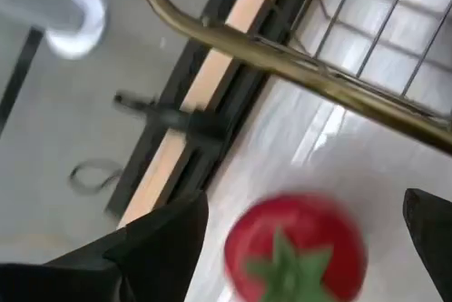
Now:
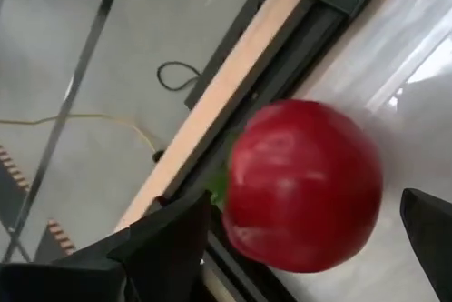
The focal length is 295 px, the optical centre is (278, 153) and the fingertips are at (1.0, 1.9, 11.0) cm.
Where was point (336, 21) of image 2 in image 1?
[211, 161]
